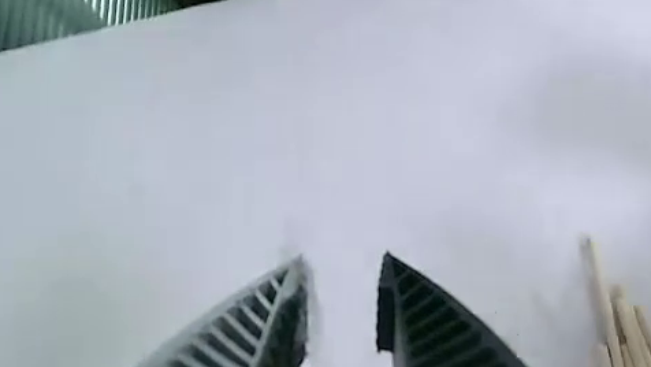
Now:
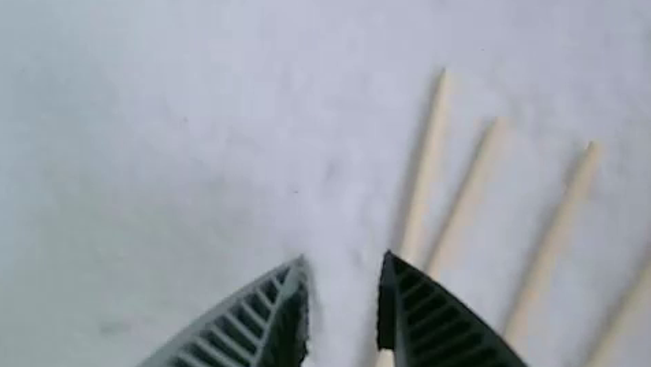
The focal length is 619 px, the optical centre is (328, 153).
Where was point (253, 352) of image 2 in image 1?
on the gripper
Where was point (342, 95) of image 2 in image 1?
[362, 355]
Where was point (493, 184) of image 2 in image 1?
out of view
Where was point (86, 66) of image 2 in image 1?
hidden
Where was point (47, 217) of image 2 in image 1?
out of view
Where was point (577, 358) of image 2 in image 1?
out of view
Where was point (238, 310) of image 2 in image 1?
on the gripper
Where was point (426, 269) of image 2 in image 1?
out of view
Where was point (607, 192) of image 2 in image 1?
out of view
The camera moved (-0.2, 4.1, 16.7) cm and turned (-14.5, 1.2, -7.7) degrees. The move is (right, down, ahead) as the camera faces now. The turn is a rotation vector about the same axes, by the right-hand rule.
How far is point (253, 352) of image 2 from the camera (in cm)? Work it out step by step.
Same point in image 1: it moves with the camera, so can't triangulate
Estimated depth ≈ 10.1 cm
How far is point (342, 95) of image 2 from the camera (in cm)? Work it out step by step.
Same point in image 1: (362, 355)
Lens distortion: small
Corrected for the turn = (362, 355) rotated by (14.5, -1.2, 7.7) degrees = (332, 194)
Parallax in y = 194 - 95 = 99 px
Pixels from centre = 194 - 153 = 41 px
Depth = (focal length * move down - pixels from centre * move ahead) / parallax = (619 * 4.1 - 41 * 16.7) / 99 = (2537.9 - 684.7) / 99 = 1853.2 / 99 = 18.7 cm
